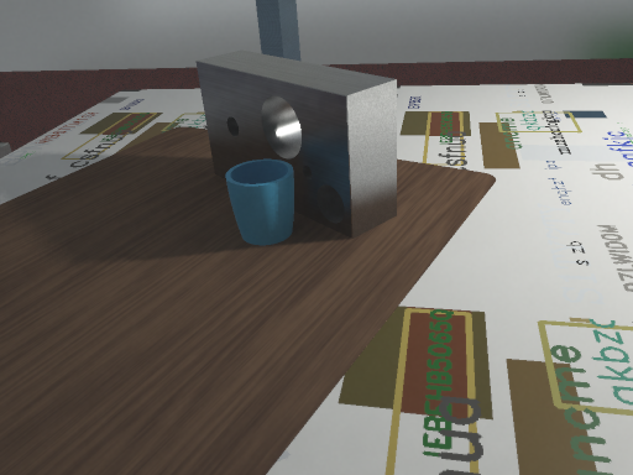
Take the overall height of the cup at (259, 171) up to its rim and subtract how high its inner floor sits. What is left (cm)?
5
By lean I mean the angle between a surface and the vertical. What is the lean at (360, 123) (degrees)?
0
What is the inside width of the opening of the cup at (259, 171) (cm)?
4
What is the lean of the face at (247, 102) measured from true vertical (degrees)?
0
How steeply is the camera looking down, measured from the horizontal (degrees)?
29
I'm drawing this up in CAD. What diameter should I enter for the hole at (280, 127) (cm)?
5
